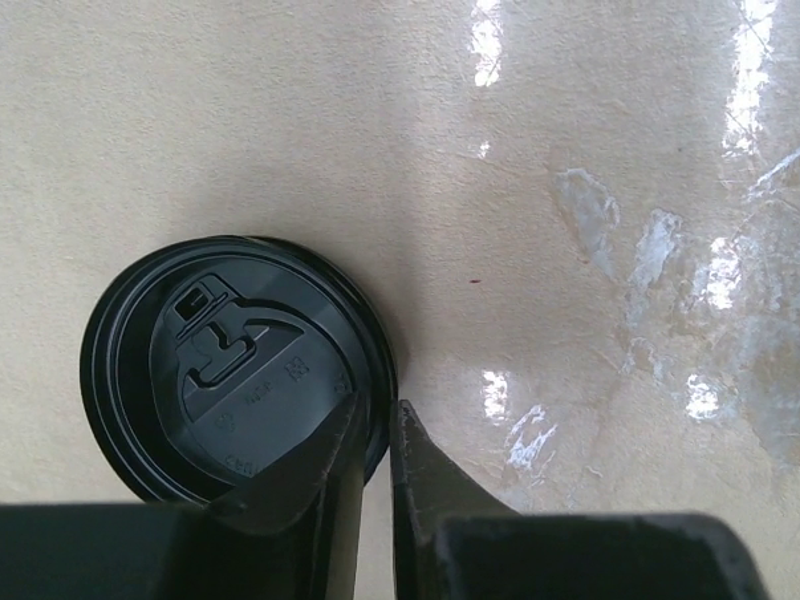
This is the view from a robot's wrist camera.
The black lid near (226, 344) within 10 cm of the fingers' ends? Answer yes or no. yes
